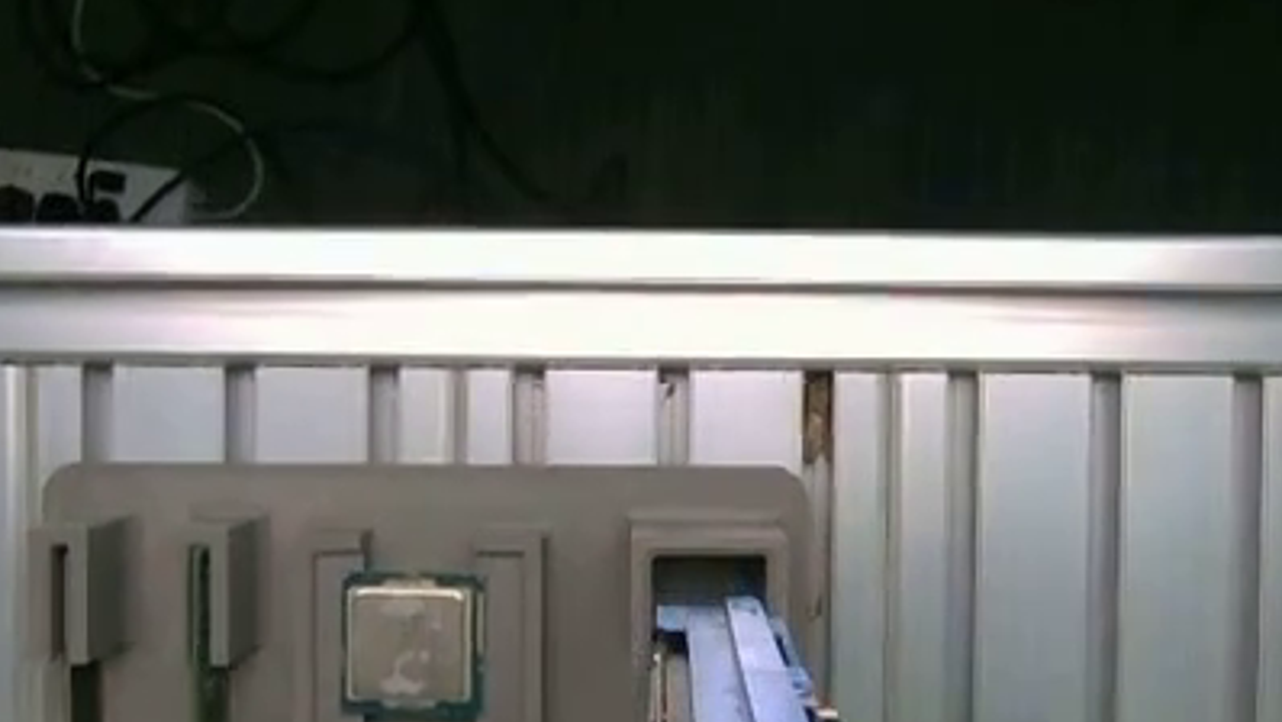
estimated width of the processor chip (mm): 34
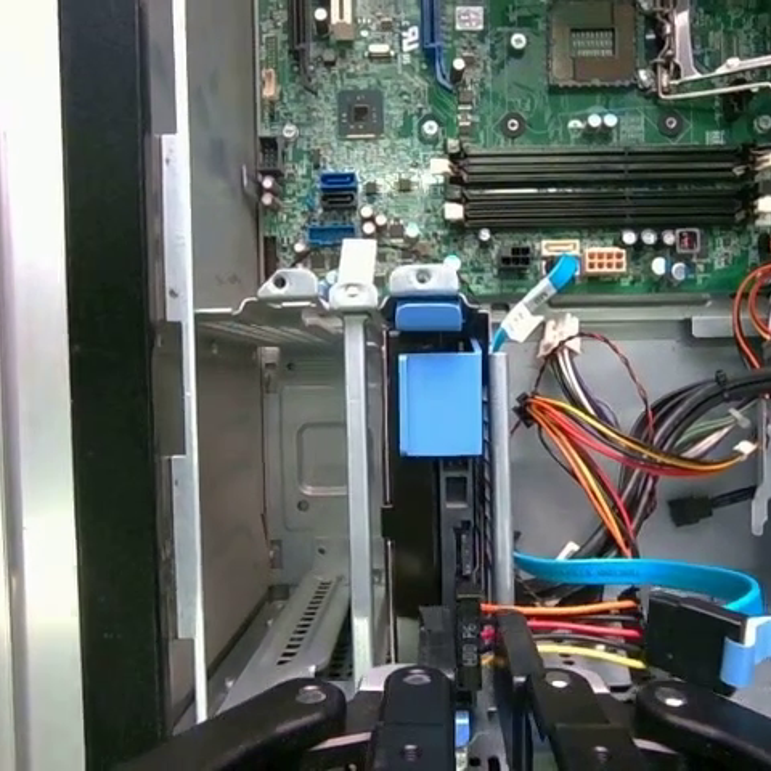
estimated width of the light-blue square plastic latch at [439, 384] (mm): 21
